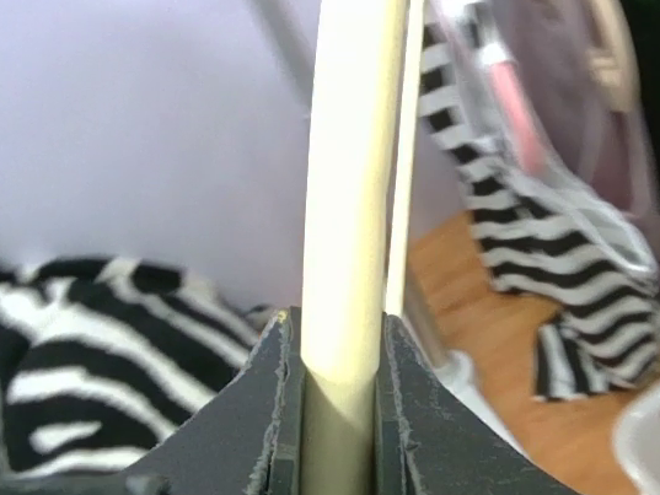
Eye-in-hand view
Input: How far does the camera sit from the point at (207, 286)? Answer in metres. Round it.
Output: About 0.92 m.
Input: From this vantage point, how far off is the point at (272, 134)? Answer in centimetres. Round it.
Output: 86 cm, roughly.
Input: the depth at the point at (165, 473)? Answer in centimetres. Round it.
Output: The point at (165, 473) sits about 8 cm away.
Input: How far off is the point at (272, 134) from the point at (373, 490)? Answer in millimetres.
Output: 769 mm
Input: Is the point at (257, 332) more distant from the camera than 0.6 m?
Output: yes
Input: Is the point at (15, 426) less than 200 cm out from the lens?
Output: yes
